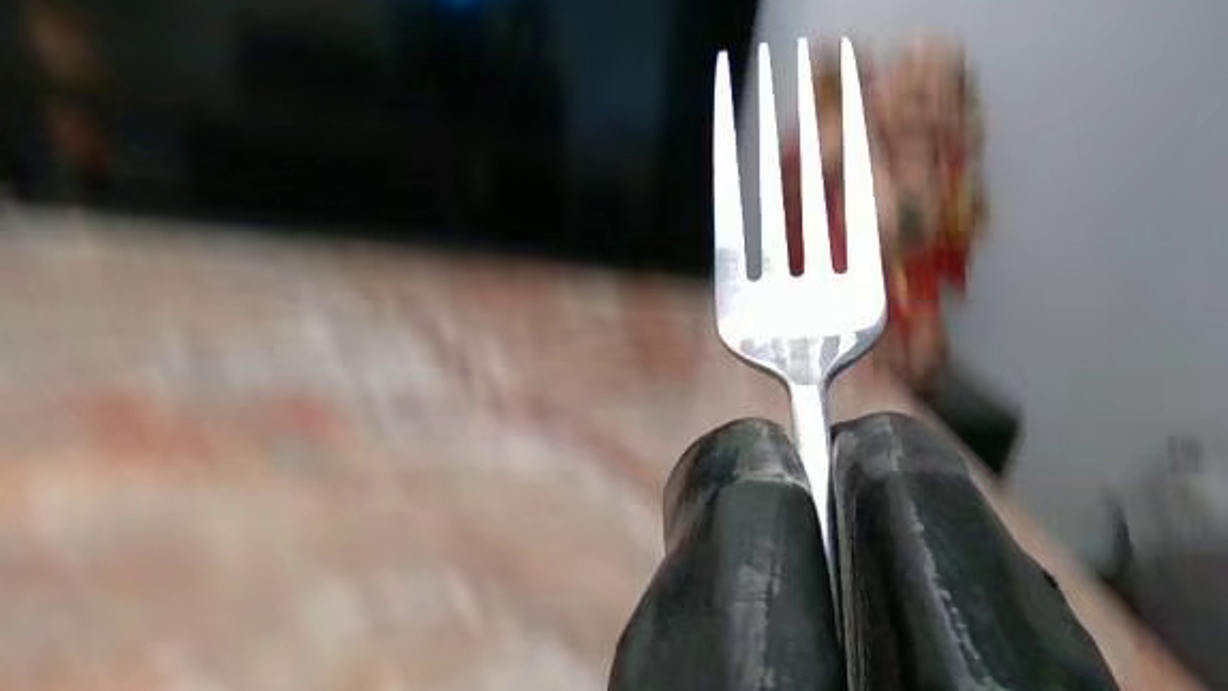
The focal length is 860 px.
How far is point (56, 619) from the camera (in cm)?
30.6
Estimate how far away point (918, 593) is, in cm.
6.5
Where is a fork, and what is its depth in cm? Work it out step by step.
Location: (805, 326)
Edges: (715, 309), (884, 307)
Size in pixels = √((884 - 715)² + (309 - 307)²) = 169 px
Real size ≈ 2.3 cm
Depth = focal length × real size / size in pixels = 860 × 2.3 / 169 = 11.7 cm
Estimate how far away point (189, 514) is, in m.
0.378
